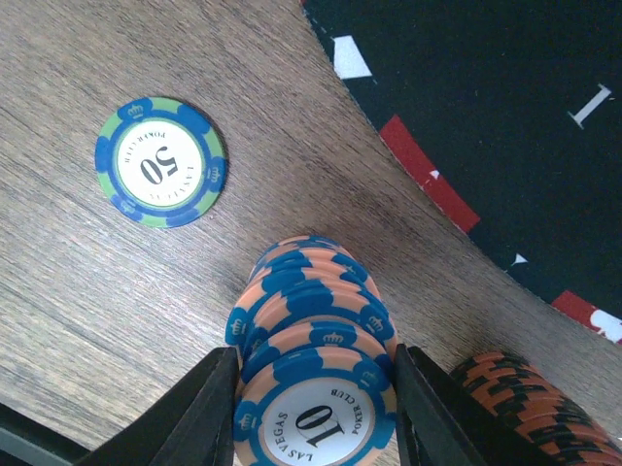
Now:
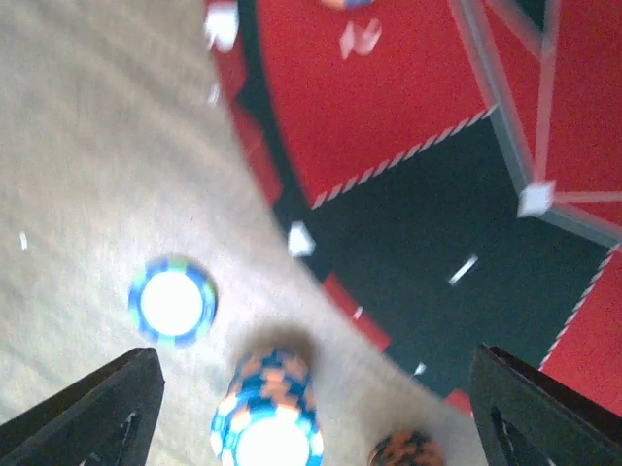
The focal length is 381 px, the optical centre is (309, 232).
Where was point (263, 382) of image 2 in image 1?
[304, 262]
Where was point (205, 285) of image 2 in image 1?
[207, 133]
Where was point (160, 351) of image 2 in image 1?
[147, 235]
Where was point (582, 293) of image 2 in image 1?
out of view
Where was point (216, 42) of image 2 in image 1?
out of view
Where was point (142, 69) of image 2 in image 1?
out of view
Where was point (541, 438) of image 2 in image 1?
on the gripper
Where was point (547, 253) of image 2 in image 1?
out of view
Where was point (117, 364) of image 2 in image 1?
on the gripper
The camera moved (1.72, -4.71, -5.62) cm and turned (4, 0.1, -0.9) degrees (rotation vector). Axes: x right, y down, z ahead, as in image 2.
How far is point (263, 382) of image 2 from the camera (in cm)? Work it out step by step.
Match in image 1: (304, 262)
Lens distortion: small
Without the rotation = (304, 262) rotated by (-4, -0.1, 0.9) degrees = (303, 289)
Parallax in y = 289 - 382 = -93 px
Pixels from centre = 289 - 232 = 57 px
Depth = (focal length × move down - pixels from centre × move ahead) / parallax = (381 × (-4.71) - 57 × (-5.62)) / (-93) = (-1794.51 - (-320.34)) / (-93) = -1474.17 / (-93) = 15.9 cm
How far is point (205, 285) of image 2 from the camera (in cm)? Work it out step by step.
Match in image 1: (207, 133)
Lens distortion: small
Without the rotation = (207, 133) rotated by (-4, -0.1, 0.9) degrees = (209, 159)
Parallax in y = 159 - 285 = -126 px
Pixels from centre = 159 - 232 = -73 px
Depth = (focal length × move down - pixels from centre × move ahead) / parallax = (381 × (-4.71) - (-73) × (-5.62)) / (-126) = (-1794.51 - 410.26) / (-126) = -2204.77 / (-126) = 17.5 cm
